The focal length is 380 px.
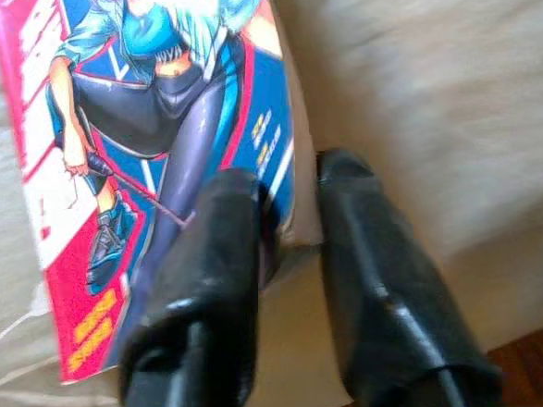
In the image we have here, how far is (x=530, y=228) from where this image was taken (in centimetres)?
9.8

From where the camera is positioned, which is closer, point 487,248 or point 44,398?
point 487,248

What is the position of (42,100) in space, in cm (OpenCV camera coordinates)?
(-9.9, -4.5, 16.1)

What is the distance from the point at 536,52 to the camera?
9.5cm

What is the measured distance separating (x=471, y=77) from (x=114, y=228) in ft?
0.420

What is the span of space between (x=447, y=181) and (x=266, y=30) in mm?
70

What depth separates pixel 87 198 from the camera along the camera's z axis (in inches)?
5.71

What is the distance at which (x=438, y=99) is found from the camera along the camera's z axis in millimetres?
104

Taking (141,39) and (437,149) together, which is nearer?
(437,149)

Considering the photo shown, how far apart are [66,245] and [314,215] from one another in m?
0.114

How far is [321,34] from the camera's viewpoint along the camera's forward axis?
11.4 cm

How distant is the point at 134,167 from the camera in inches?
5.32

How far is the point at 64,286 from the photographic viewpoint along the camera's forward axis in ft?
0.484

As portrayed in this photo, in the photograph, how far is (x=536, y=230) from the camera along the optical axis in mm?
98

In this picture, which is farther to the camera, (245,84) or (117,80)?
(117,80)

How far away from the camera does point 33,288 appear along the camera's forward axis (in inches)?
5.97

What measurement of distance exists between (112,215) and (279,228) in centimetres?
8.4

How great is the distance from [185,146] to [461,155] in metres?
0.085

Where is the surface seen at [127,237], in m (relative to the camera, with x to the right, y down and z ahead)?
(-0.053, 0.012, 0.137)

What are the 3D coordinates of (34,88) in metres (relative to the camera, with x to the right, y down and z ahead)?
(-0.104, -0.051, 0.164)

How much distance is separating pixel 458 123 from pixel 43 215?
159 mm
